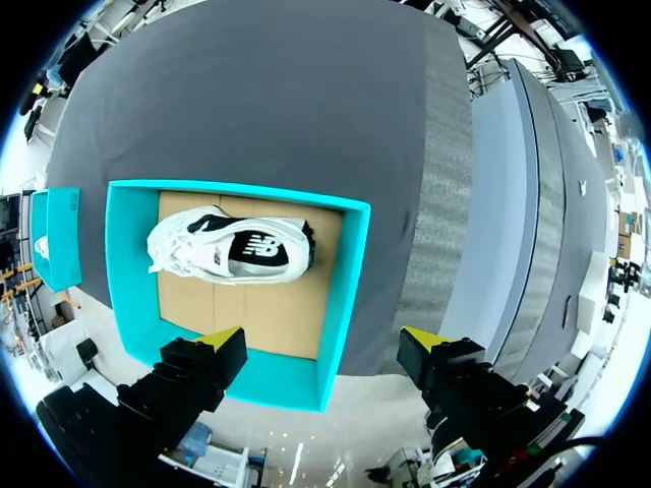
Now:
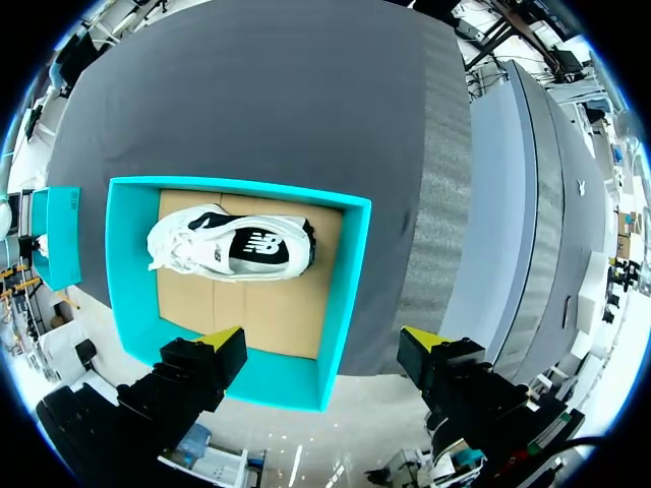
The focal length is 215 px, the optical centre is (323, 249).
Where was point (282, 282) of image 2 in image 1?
[281, 284]
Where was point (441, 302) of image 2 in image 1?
[441, 302]
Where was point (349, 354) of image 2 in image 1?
[349, 354]
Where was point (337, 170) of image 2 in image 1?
[336, 171]
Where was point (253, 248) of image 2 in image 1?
[253, 250]
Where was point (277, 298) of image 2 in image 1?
[277, 299]
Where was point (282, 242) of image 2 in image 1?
[281, 245]
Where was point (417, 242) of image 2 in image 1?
[417, 243]
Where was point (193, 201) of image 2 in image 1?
[192, 203]
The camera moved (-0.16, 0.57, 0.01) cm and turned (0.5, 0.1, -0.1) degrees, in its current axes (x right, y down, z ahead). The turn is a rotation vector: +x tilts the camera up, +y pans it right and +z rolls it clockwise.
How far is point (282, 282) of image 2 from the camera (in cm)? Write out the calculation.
Match in image 1: (281, 284)
Lens distortion: small
Corrected for the turn = (281, 284) rotated by (-0.5, -0.1, 0.1) degrees = (280, 286)
Disparity in y = 286 - 282 = 4 px, too small to triangulate
Estimated depth ≈ 35.6 cm
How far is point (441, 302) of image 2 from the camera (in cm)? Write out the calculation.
Match in image 1: (441, 302)
Lens distortion: too large to triangulate
Estimated depth ≈ 38.7 cm
